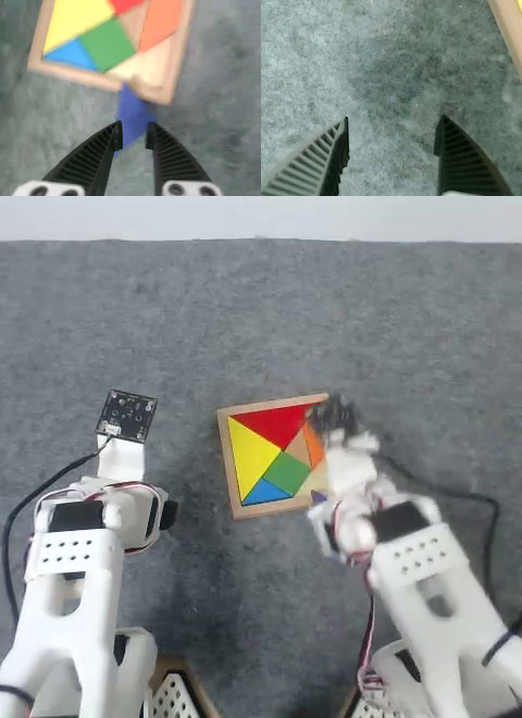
From the camera, how far is the grey bench at pixel (276, 25) in mm? Format: JSON
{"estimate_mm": 138}
Find the distance between the spot at pixel (499, 10) and the camera. Use mm. Format: JSON
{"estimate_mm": 128}
please estimate depth for the spot at pixel (372, 68)
Use mm. Format: JSON
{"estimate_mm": 138}
Estimate how far from the lens the spot at pixel (306, 146) is. Use mm. Format: JSON
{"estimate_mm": 102}
From the camera, how far is the spot at pixel (386, 112) in mm? Format: JSON
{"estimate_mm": 139}
Find the depth of the spot at pixel (390, 133). Use mm. Format: JSON
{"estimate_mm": 140}
I need the actual distance from the spot at pixel (349, 41) to the grey bench at pixel (276, 25), not the on-screen one. Use mm. Format: JSON
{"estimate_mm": 40}
